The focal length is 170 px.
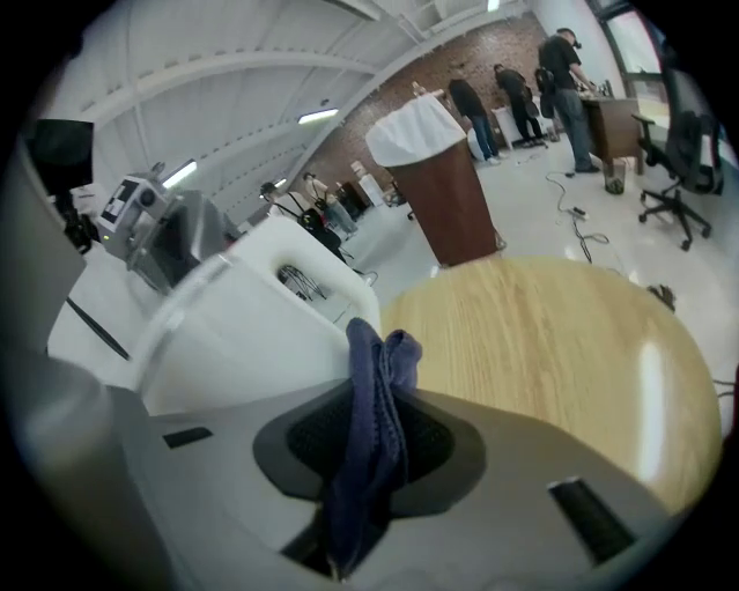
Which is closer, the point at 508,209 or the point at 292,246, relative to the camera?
the point at 292,246

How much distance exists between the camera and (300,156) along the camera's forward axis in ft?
13.403

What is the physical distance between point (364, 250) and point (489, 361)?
253.9 centimetres

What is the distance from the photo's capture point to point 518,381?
0.457 ft

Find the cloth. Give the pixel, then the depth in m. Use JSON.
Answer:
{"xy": [377, 383], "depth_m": 0.095}

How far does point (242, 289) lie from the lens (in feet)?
0.328

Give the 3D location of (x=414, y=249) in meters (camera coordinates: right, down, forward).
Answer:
(0.490, -0.503, 1.820)

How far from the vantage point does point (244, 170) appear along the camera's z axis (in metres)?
3.076

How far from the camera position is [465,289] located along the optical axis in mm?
256

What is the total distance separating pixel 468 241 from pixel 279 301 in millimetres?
1055

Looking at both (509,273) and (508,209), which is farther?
(508,209)

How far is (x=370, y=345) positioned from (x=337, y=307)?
188.9 centimetres

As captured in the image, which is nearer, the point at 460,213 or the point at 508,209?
the point at 460,213

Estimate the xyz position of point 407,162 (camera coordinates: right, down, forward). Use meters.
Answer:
(0.173, -0.606, 0.667)

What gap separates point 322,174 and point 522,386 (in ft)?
18.467

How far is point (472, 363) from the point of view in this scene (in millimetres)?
185

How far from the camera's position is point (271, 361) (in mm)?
108

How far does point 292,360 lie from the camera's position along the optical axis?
0.383 feet
